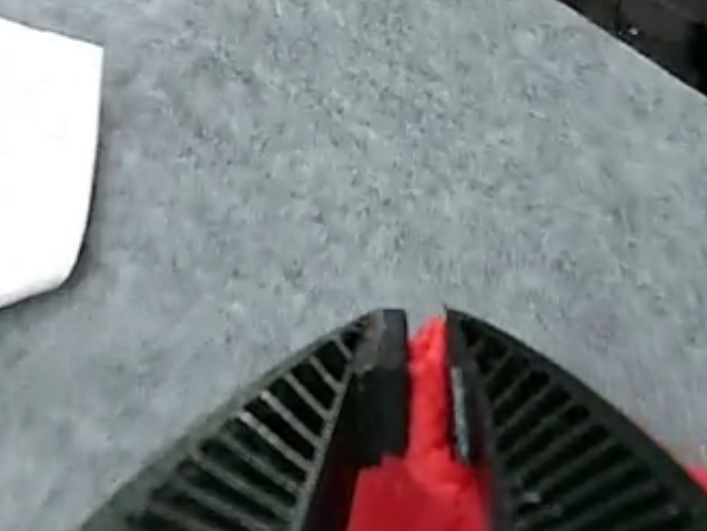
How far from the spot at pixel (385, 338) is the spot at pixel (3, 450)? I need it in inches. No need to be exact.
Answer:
7 in
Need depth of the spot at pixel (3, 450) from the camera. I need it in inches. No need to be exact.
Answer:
10 in
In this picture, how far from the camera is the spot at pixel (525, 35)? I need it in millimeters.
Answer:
354 mm
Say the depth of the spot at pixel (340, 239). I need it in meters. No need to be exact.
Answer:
0.31 m
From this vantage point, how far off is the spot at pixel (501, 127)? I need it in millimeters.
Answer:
335 mm
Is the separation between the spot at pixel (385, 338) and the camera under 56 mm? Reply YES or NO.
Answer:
NO
